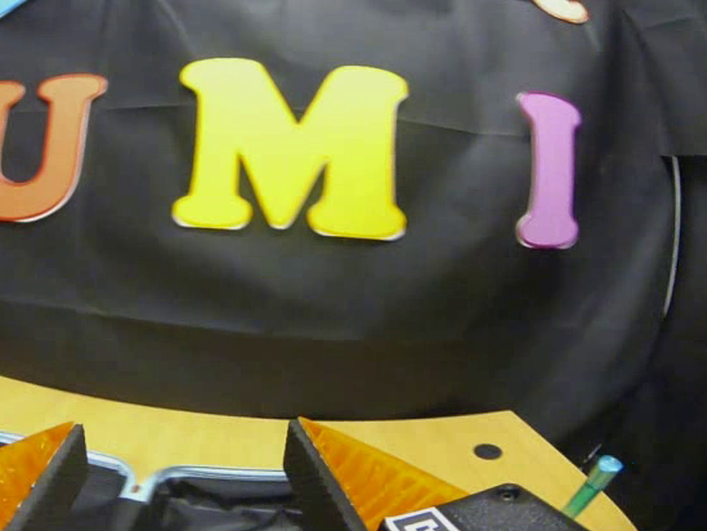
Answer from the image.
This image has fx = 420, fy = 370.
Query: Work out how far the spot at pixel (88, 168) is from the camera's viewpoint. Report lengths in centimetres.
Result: Roughly 49.2 cm.
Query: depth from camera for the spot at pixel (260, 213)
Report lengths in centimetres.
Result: Roughly 56.6 cm.
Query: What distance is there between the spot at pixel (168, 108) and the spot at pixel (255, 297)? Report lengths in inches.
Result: Roughly 13.6 in.
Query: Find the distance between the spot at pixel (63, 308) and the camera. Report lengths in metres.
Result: Roughly 0.510 m.
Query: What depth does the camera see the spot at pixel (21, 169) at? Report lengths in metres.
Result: Roughly 0.462 m.
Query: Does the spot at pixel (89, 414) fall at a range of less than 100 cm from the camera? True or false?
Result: True.
